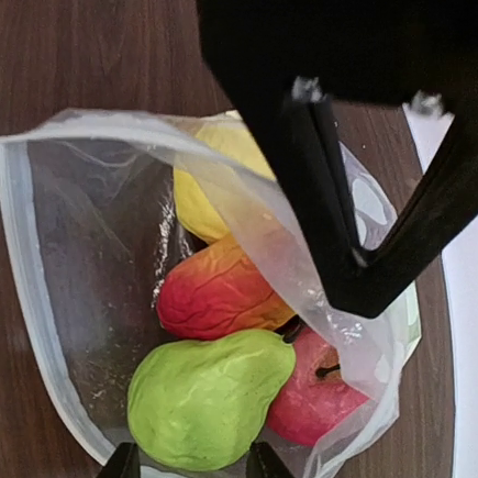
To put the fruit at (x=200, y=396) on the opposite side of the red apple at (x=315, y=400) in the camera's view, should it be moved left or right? Right
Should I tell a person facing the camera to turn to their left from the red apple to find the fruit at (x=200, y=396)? No
